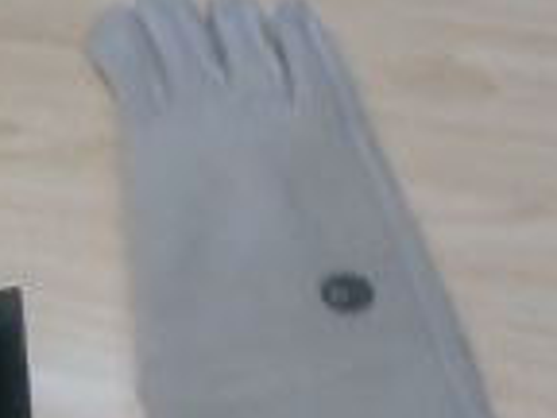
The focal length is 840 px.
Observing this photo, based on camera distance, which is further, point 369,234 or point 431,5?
point 431,5

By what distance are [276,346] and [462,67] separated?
15.9 centimetres

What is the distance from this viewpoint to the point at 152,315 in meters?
0.229

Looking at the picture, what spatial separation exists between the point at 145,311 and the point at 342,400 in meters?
0.061

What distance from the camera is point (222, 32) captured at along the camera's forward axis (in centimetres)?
31.7

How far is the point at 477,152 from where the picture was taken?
0.294 meters

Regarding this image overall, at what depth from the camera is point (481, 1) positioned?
1.190 ft

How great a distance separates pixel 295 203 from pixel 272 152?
0.022 metres

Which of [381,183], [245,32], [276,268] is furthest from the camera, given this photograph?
[245,32]

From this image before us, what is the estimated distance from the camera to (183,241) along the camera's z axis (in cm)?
24.5

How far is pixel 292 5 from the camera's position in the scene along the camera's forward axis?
1.076 feet

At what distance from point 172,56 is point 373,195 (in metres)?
0.092

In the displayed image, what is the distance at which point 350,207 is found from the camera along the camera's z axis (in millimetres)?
257

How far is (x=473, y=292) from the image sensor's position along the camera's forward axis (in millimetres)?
248

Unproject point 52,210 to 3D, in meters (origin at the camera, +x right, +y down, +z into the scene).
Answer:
(-0.074, 0.001, 0.275)

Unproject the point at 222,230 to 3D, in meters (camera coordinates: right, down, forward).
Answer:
(-0.016, 0.007, 0.247)

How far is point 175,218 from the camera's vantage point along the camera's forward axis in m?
0.251

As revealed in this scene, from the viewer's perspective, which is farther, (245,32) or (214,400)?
(245,32)

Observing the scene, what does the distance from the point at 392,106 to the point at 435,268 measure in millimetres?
85

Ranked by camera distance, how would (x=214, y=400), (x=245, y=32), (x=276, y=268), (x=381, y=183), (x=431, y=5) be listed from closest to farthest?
(x=214, y=400) < (x=276, y=268) < (x=381, y=183) < (x=245, y=32) < (x=431, y=5)

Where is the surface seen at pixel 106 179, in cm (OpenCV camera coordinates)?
(-5.8, -0.9, 28.5)

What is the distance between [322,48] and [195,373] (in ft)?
0.467
